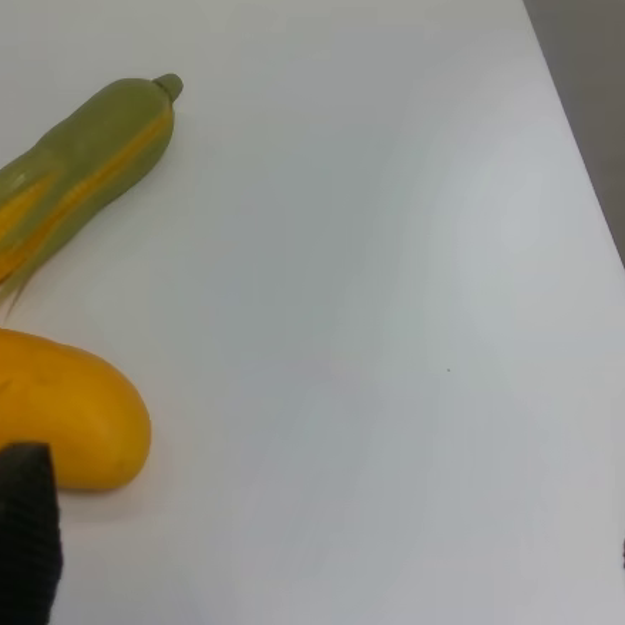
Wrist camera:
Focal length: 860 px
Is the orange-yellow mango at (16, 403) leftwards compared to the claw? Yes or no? yes
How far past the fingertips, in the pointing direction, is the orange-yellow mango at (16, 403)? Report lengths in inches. Looks like 8.4 in.
